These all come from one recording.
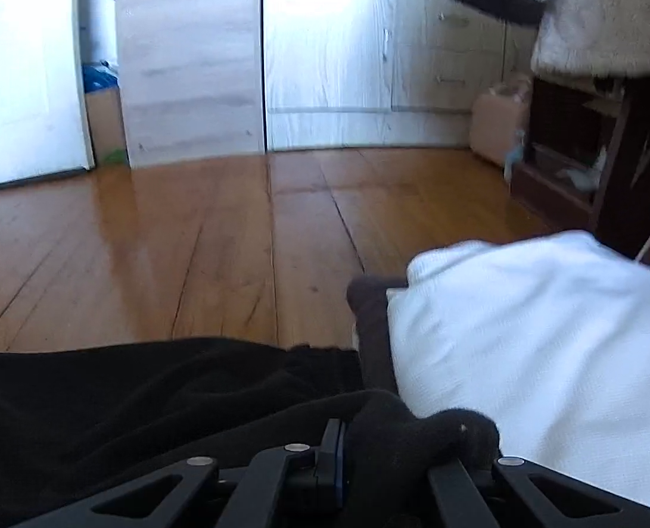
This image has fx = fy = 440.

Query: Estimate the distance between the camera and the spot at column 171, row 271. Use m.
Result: 0.61
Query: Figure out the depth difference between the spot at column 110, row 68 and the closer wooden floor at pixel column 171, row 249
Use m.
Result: 0.68
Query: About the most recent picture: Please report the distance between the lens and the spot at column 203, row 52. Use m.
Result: 1.29
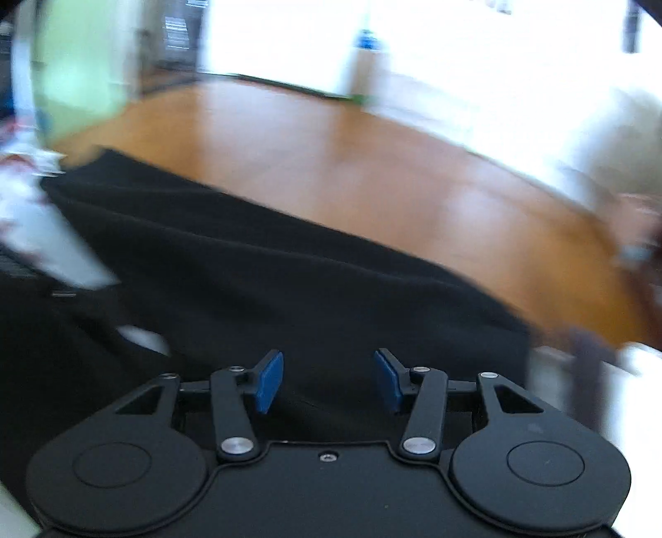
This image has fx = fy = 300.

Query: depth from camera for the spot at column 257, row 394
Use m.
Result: 0.09
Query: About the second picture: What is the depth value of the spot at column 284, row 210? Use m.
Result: 0.44
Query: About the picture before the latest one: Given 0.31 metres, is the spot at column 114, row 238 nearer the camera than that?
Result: no
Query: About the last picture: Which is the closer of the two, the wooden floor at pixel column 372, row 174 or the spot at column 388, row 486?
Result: spot at column 388, row 486
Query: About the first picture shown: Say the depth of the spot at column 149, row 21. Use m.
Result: 1.23
